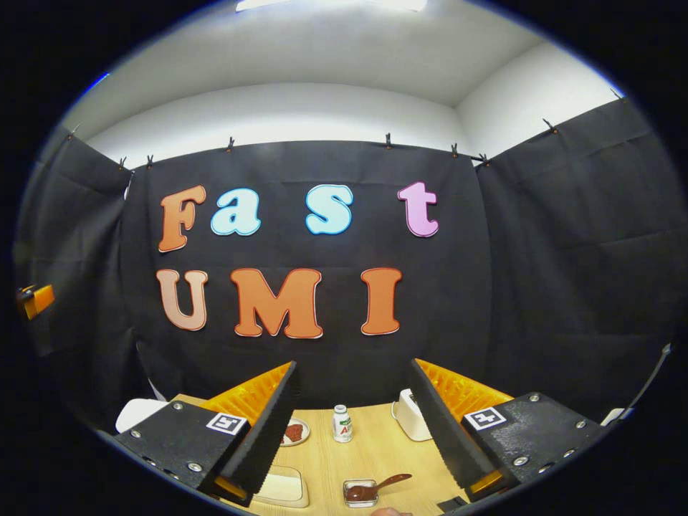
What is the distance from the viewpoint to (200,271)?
803mm

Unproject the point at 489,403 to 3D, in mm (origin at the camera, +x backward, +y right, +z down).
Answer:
(-70, 68, 77)

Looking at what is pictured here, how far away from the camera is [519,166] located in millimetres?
790

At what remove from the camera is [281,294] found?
816mm

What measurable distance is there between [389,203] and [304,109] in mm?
894

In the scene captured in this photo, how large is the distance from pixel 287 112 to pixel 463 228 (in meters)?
1.196

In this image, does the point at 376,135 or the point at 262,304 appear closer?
the point at 262,304

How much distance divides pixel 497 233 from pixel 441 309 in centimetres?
51.0

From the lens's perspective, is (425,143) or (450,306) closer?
(450,306)

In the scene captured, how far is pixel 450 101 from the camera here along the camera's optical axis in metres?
1.368

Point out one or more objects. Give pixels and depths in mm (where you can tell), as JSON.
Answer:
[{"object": "beige tray", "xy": [283, 486]}, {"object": "small bottle", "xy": [341, 423], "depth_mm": 499}, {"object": "rice cooker", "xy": [137, 411]}, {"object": "white container", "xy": [408, 416], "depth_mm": 526}, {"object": "brown spoon", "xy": [399, 477]}, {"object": "table", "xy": [378, 451]}]

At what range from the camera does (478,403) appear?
72 mm

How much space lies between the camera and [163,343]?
0.774m

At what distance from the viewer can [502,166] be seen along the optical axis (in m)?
0.905

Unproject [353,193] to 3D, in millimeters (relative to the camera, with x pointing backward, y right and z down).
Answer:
(-888, 37, -294)

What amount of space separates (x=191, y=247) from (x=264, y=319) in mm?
459

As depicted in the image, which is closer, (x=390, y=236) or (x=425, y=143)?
(x=390, y=236)

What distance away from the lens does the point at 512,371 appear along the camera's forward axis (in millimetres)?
663
